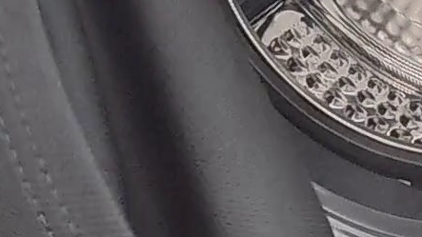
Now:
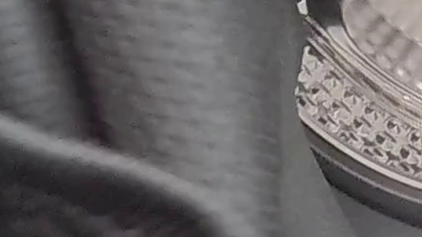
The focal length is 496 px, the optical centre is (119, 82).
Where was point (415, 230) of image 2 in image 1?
[380, 177]
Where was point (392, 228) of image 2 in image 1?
[363, 176]
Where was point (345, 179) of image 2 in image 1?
[327, 137]
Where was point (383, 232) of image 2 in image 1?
[359, 179]
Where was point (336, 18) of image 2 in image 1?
out of view
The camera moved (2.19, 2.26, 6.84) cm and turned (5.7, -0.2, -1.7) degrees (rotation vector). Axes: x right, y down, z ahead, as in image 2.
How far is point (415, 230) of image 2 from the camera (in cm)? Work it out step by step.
Same point in image 1: (380, 177)
Lens distortion: too large to triangulate
Depth by eye ≈ 24.2 cm
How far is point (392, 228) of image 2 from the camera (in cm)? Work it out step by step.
Same point in image 1: (363, 176)
Lens distortion: too large to triangulate
Depth by eye ≈ 24.7 cm
